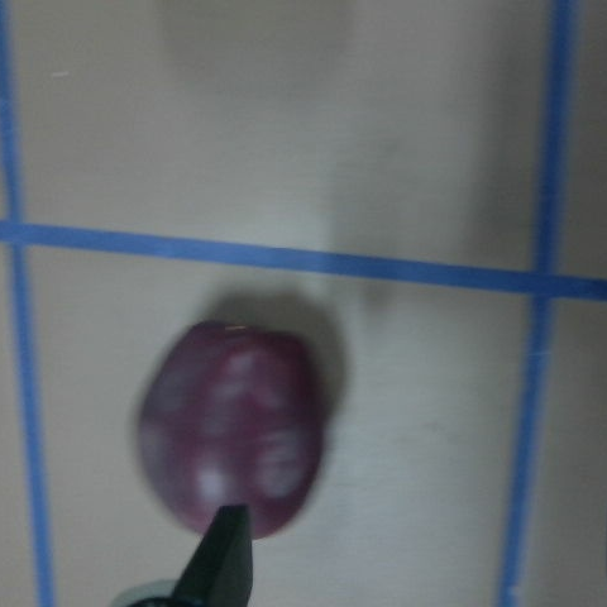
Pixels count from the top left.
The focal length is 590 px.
Q1. how far do I still have to push forward to be even with the maroon apple
a) 4.7 in
b) 3.0 in
A1. b) 3.0 in

Q2. To get the tool pointing straight at the maroon apple, which way do I go and by how much?
a) 2.8 in to the left and 0.3 in up
b) 2.8 in to the right and 0.3 in up
A2. a) 2.8 in to the left and 0.3 in up

